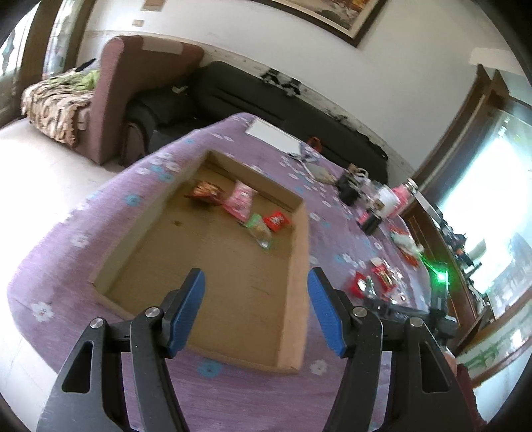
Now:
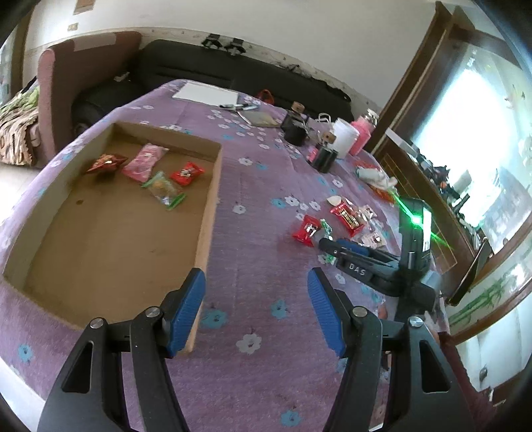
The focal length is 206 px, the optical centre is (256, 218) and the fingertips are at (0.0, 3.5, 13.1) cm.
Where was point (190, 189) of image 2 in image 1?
[277, 236]
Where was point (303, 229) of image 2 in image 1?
[355, 283]
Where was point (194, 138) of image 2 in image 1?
[280, 187]
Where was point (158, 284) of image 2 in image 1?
[259, 317]
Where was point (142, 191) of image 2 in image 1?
[240, 229]
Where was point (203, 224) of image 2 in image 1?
[293, 270]
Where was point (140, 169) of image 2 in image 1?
[240, 208]
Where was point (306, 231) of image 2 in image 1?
[357, 284]
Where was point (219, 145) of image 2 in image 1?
[301, 200]
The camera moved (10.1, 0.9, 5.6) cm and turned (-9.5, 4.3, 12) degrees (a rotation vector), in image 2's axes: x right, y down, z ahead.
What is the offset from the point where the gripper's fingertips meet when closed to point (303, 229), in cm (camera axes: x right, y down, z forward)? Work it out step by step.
Same point in image 1: (355, 283)
Lens distortion: too large to triangulate
Depth ~ 29.0 cm
Right of the camera ~ 6.8 cm
Down from the camera ~ 1.7 cm
Offset = (right, down, depth) - fingertips = (6.8, 1.7, 29.0) - (0.0, 3.5, 13.1) = (6.8, -1.8, 15.9) cm
If I closed now, would that point be between the fingertips? no
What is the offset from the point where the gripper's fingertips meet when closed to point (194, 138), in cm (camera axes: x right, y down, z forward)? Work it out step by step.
Same point in image 1: (280, 187)
Lens distortion: too large to triangulate
Depth ~ 29.8 cm
Right of the camera ~ -9.8 cm
Down from the camera ~ -12.7 cm
Offset = (right, down, depth) - fingertips = (-9.8, -12.7, 29.8) - (0.0, 3.5, 13.1) = (-9.8, -16.2, 16.7) cm
If I closed now, would that point be between the fingertips? no
